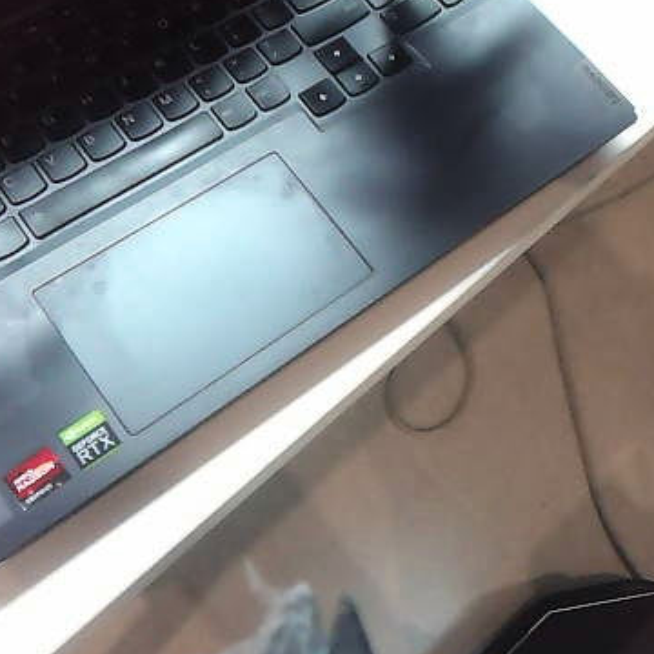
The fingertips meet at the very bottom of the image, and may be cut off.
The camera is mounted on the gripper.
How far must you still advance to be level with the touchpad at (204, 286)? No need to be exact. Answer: 24 cm
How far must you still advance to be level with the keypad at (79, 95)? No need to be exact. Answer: 31 cm
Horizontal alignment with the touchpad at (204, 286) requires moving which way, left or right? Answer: Left
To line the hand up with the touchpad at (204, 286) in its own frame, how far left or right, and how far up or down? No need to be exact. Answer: 8 cm to the left and 9 cm down
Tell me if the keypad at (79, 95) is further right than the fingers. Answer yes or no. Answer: No
